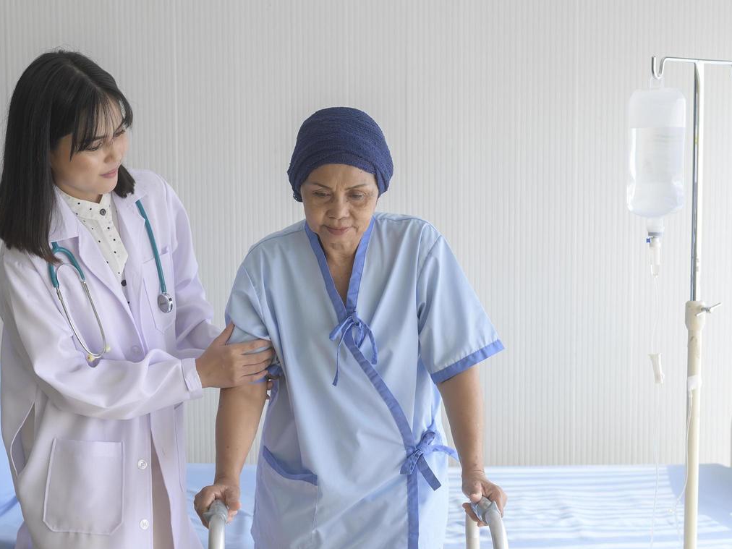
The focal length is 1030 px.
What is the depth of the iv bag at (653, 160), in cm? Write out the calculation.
Edge pixels: (658, 87), (655, 218)
Real size ≈ 27.2 cm
Size in pixels = sqrt((658 - 655)^2 + (218 - 87)^2) = 131 px
Distance from the camera = focal length * real size / size in pixels = 1030 * 27.2 / 131 = 213.9 cm
